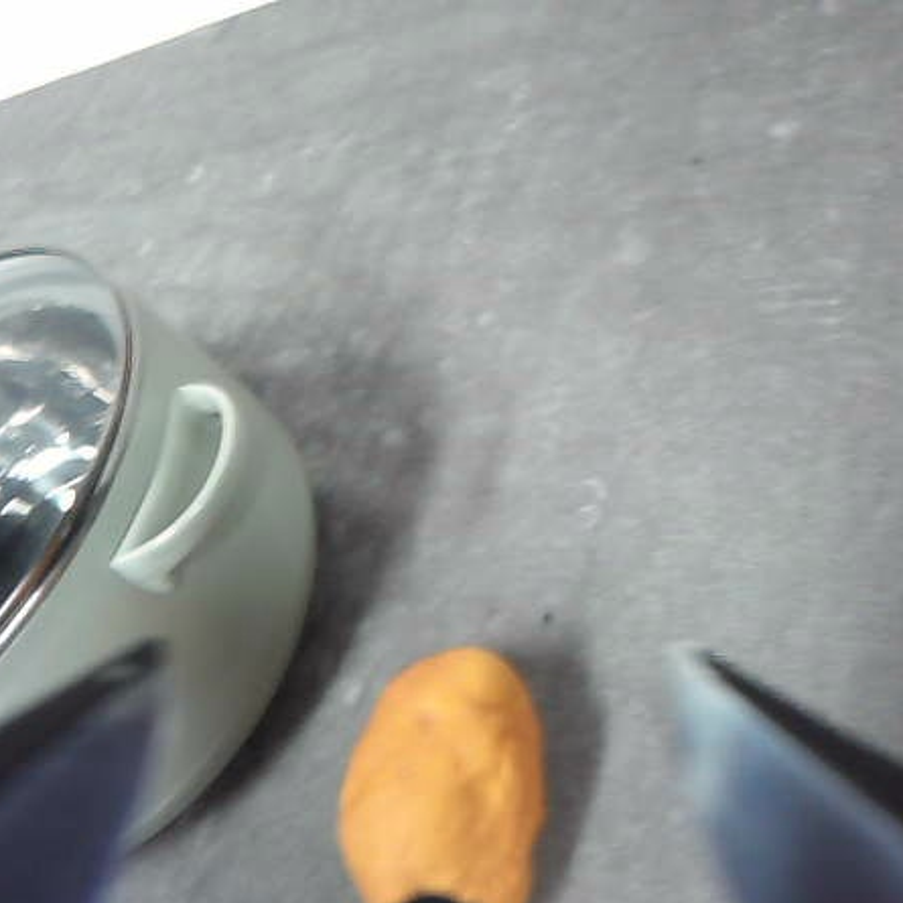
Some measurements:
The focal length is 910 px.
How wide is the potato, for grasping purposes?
The potato is roughly 6.5 cm across.
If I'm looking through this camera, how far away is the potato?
As far as I can tell, the potato is 28.1 cm from the camera.
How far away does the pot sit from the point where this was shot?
In camera coordinates, the pot has a depth of 34.4 cm.
